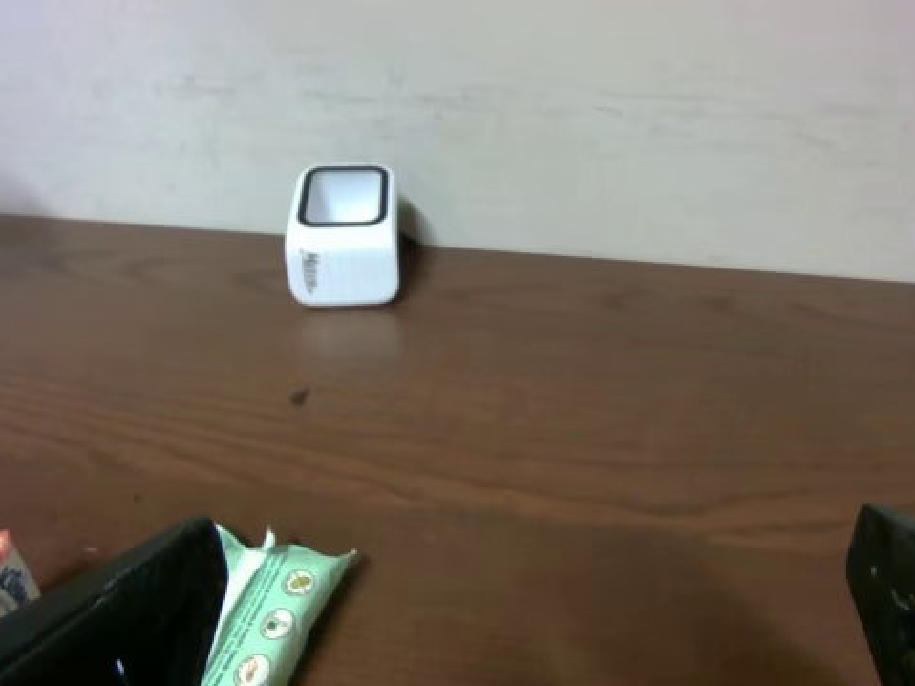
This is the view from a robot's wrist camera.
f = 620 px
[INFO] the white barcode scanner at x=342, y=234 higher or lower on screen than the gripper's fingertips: higher
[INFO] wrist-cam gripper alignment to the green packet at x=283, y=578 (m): 0.101 left / 0.124 down
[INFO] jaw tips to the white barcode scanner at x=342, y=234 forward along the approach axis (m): 0.405
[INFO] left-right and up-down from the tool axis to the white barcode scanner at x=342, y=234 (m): 0.146 left / 0.056 down
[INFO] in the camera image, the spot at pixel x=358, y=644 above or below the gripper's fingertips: below
